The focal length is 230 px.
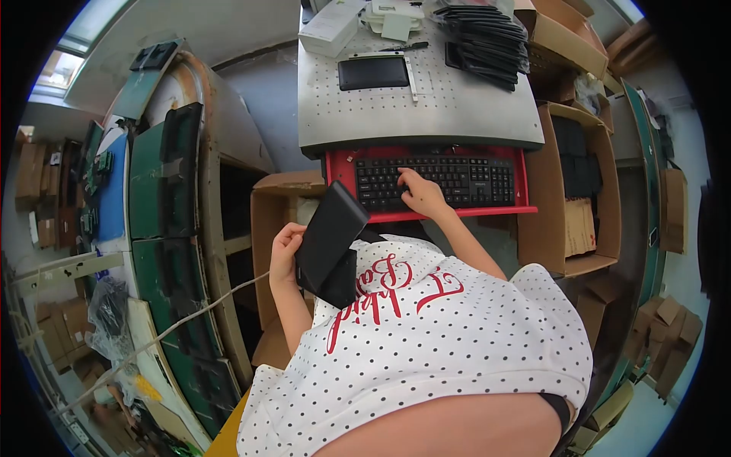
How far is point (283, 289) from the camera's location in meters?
0.390

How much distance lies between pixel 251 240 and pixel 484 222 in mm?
1210

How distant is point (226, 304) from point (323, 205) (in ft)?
1.933

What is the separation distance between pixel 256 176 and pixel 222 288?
2.029m

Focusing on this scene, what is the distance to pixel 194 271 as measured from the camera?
54.0cm

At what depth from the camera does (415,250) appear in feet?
1.298

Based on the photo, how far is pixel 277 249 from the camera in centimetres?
38.2

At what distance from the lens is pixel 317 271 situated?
13.71 inches

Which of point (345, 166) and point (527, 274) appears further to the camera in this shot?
point (345, 166)

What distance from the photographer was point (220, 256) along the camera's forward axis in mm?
681

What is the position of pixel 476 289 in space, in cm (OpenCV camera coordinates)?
(14.3, 6.4, 25.8)

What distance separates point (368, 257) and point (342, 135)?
285 mm

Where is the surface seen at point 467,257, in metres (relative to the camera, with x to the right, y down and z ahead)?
(0.196, 0.036, 0.392)

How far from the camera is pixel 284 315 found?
0.395 metres

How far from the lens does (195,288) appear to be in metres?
0.540

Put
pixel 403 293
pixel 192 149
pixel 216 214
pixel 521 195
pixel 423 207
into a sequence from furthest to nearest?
pixel 216 214
pixel 521 195
pixel 192 149
pixel 423 207
pixel 403 293

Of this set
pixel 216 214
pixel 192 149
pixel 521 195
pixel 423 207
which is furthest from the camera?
pixel 216 214

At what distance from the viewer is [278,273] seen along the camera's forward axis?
15.14 inches

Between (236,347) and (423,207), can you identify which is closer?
(423,207)

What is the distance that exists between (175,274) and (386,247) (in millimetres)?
611

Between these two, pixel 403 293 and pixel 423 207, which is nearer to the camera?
pixel 403 293

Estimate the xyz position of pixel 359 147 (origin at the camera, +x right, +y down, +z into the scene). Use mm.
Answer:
(0, -230, 562)

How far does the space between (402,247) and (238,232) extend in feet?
7.815
